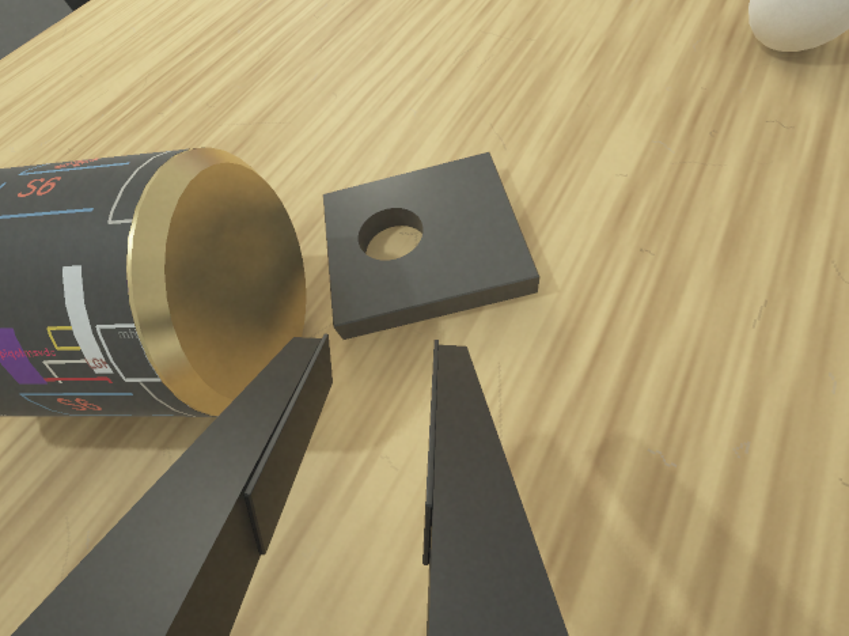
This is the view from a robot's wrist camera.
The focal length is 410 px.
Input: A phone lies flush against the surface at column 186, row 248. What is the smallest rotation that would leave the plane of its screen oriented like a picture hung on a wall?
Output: 0°
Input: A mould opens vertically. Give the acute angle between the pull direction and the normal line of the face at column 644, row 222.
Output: 0°
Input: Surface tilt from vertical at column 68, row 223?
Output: 77°
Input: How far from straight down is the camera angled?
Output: 30°
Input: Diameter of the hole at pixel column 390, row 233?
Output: 25 mm
